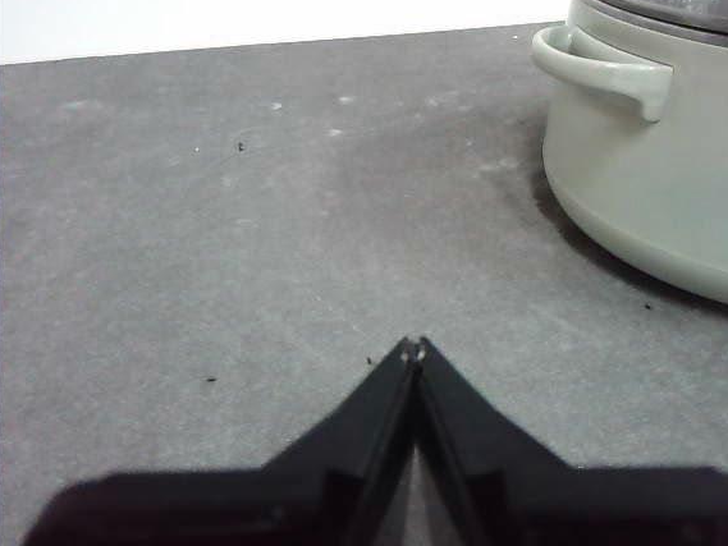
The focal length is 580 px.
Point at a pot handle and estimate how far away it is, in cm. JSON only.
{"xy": [601, 65], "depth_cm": 24.5}
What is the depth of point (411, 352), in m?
0.123
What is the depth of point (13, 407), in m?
0.252
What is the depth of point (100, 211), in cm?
38.4
